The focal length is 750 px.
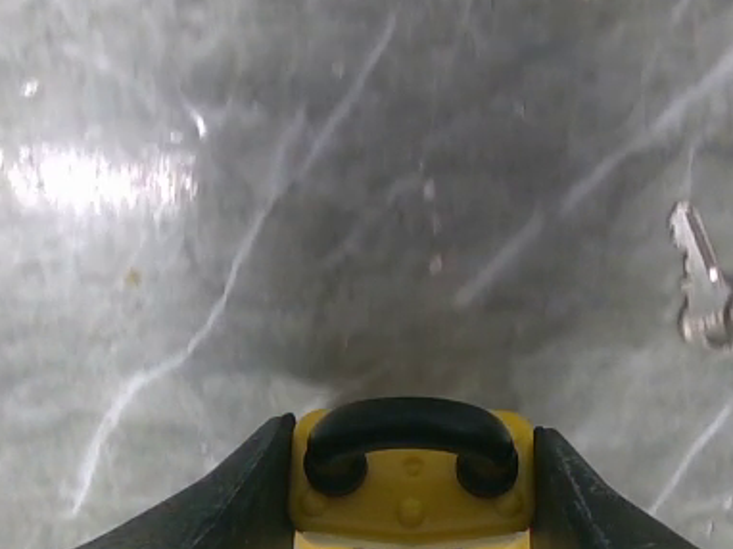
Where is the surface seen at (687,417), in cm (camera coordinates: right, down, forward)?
(8.0, 3.5, 17.7)

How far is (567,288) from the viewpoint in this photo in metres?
0.157

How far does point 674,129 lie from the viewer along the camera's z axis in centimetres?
14.2

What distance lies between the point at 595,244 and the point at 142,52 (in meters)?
0.091

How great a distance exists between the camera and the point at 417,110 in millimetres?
138

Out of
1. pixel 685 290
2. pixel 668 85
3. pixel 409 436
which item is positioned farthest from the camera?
pixel 685 290

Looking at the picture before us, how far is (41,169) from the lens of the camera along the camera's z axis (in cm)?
14.0

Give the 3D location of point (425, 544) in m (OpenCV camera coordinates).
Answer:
(0.010, 0.047, 0.127)

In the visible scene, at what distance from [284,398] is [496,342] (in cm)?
4.8

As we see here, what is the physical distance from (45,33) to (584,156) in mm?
95

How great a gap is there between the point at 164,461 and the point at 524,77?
0.374 feet

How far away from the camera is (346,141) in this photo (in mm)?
140

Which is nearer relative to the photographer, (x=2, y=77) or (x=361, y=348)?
(x=2, y=77)

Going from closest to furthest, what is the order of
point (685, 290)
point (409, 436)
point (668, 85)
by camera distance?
point (409, 436), point (668, 85), point (685, 290)

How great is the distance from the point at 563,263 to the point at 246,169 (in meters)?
0.066

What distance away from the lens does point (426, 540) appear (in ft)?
0.414

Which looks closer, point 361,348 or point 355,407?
point 355,407

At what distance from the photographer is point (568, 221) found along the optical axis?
0.492ft

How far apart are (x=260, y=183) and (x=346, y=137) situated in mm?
18

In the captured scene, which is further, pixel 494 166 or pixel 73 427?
pixel 73 427

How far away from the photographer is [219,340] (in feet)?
0.521

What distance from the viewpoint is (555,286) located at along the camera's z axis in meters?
0.157

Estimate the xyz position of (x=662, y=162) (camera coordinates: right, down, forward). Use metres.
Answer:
(0.058, -0.022, 0.145)
